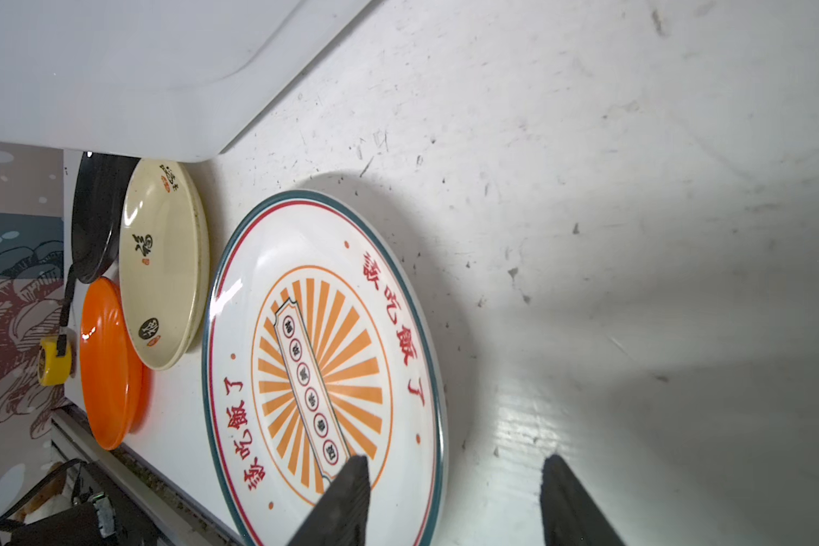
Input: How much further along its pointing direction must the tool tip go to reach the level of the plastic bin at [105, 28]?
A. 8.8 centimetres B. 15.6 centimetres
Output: A
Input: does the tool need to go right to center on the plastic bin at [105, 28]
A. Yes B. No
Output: B
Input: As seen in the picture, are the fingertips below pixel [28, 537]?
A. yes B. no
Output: B
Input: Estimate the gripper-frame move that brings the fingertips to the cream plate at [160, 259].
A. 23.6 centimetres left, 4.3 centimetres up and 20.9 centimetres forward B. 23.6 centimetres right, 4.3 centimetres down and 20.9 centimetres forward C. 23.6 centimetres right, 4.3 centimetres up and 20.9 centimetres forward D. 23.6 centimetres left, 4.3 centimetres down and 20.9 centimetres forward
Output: D
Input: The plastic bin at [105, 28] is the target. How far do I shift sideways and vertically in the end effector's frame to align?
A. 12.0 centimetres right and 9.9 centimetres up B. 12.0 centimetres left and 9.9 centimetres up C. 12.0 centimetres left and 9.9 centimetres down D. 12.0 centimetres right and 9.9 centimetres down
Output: B
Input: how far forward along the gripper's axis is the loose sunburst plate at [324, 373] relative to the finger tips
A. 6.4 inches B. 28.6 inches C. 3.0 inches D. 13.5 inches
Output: C
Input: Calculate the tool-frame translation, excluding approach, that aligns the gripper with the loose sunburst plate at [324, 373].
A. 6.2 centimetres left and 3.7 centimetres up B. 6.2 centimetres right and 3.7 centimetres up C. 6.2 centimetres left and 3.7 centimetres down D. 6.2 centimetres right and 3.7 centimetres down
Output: C
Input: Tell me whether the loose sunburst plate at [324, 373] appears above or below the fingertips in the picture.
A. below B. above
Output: B
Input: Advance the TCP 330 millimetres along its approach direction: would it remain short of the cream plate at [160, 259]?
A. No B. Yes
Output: A
